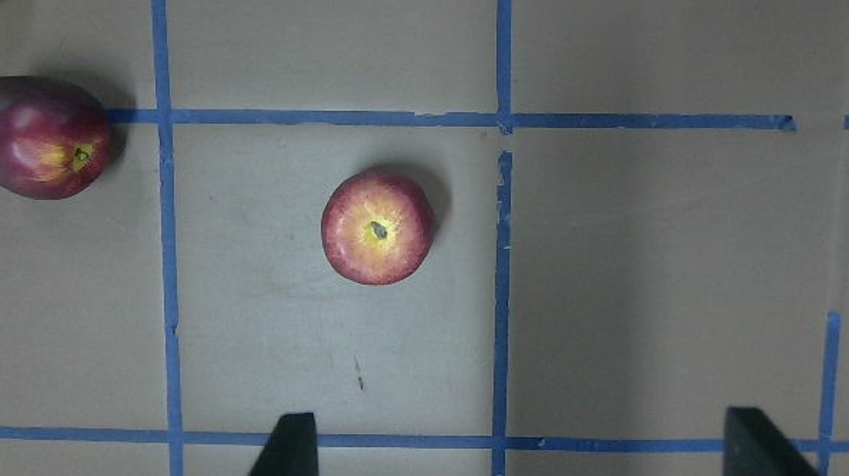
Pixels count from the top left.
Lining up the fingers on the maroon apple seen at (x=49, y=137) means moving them 27 cm to the left and 6 cm up.
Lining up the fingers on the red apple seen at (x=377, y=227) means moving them 7 cm to the left and 0 cm up.
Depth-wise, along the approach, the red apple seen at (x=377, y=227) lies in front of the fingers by 26 cm.
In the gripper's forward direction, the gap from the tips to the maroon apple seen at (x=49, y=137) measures 26 cm.
